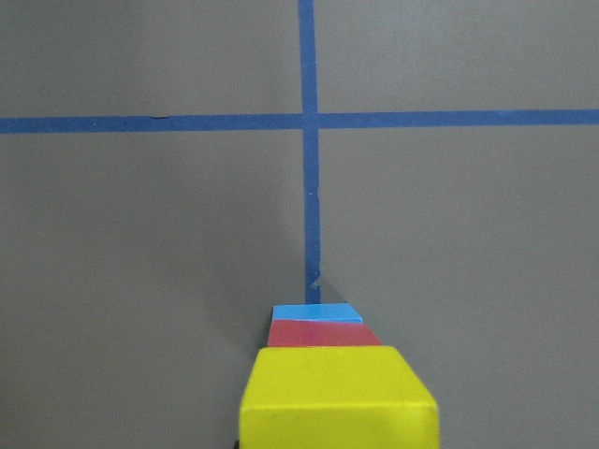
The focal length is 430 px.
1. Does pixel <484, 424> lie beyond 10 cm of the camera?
Yes.
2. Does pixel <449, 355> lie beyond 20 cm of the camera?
Yes.
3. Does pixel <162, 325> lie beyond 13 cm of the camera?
Yes.
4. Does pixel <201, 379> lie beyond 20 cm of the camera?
Yes.
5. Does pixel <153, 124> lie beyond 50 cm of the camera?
No.
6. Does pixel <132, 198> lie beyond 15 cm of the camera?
Yes.
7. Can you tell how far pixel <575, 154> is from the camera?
28.3 cm.
